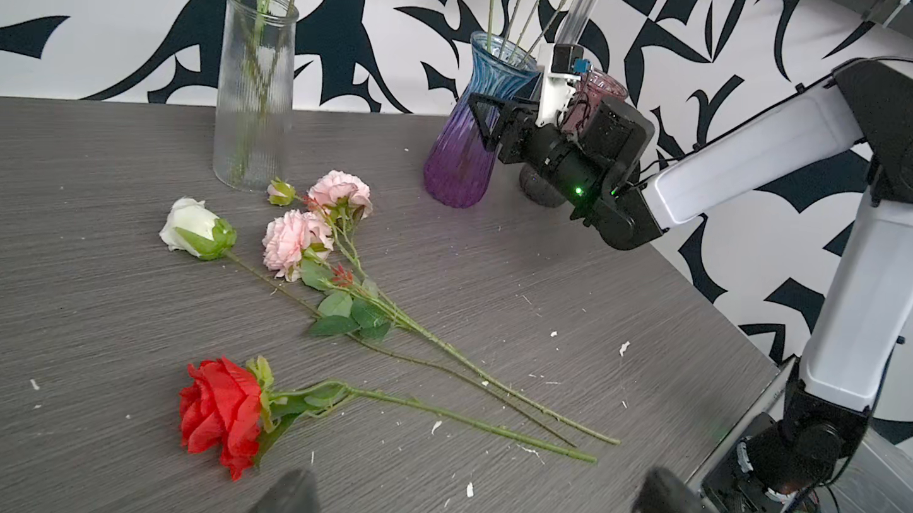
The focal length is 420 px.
Input: In the camera image, is it false that the white rose located at (195, 232) isn't on the green leaf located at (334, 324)'s left?
A. no B. yes
Output: B. yes
Input: If the white rose located at (195, 232) and the green leaf swapped places, on which side of the green leaf would the white rose located at (195, 232) then be in the image, left or right?
A. right B. left
Output: A. right
Input: Would tapping the peach rose located at (296, 232) from the left move it closer to the middle of the image?
A. no B. yes
Output: B. yes
